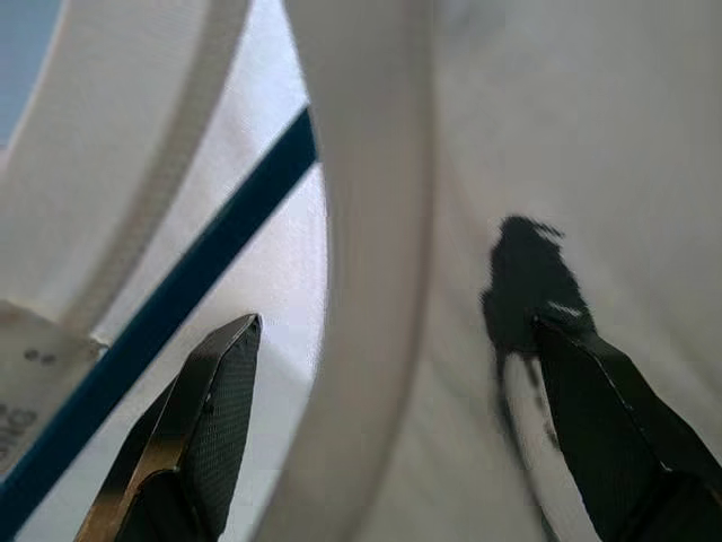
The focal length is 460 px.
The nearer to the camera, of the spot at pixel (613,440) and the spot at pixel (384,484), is the spot at pixel (613,440).
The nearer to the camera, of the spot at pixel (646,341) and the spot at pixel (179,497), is the spot at pixel (179,497).
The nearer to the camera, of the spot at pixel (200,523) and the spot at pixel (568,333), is the spot at pixel (200,523).
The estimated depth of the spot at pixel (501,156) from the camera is 105 mm.
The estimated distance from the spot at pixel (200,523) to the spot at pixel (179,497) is 7 mm.
